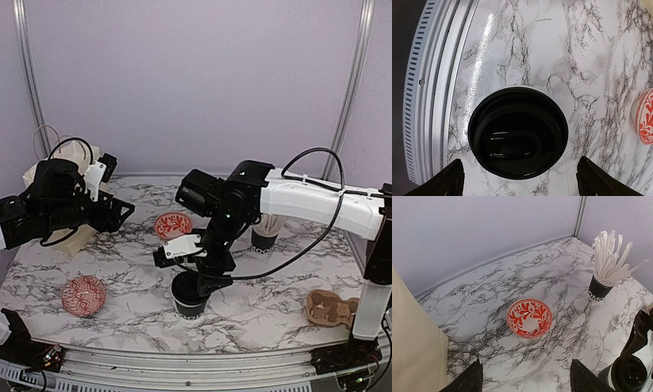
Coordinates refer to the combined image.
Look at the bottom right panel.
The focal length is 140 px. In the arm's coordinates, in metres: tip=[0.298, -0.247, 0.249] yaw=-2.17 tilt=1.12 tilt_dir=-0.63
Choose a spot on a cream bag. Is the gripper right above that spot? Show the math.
Cream bag: at (412, 347)
Where the gripper would land: (520, 385)
Offset right in the picture ≈ -0.191 m
Offset up in the picture ≈ 0.027 m
Picture right, in the arm's axes = (cos(yaw), sin(yaw)) = (cos(-2.17), sin(-2.17)) = (-0.564, -0.826)
Picture up, in the arm's axes = (-sin(yaw), cos(yaw)) = (0.826, -0.564)
Move = offset right * picture right + offset up * picture up = -0.191 * (-0.564, -0.826) + 0.027 * (0.826, -0.564) = (0.130, 0.143) m
New position = tip + move = (0.298, -0.247) + (0.130, 0.143) = (0.428, -0.104) m
Distance to move = sqrt(0.130^2 + 0.143^2) = 0.193 m
Lined up (within 0.02 m)? 0.193 >= 0.02, so no
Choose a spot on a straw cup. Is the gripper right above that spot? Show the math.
Straw cup: at (600, 289)
Where the gripper would land: (520, 385)
Offset right in the picture ≈ 0.241 m
Offset up in the picture ≈ 0.242 m
Picture right, in the arm's axes = (cos(yaw), sin(yaw)) = (cos(-2.17), sin(-2.17)) = (-0.564, -0.826)
Picture up, in the arm's axes = (-sin(yaw), cos(yaw)) = (0.826, -0.564)
Move = offset right * picture right + offset up * picture up = 0.241 * (-0.564, -0.826) + 0.242 * (0.826, -0.564) = (0.064, -0.336) m
New position = tip + move = (0.298, -0.247) + (0.064, -0.336) = (0.362, -0.583) m
Distance to move = sqrt(0.064^2 + (-0.336)^2) = 0.342 m
Lined up (within 0.02 m)? 0.342 >= 0.02, so no
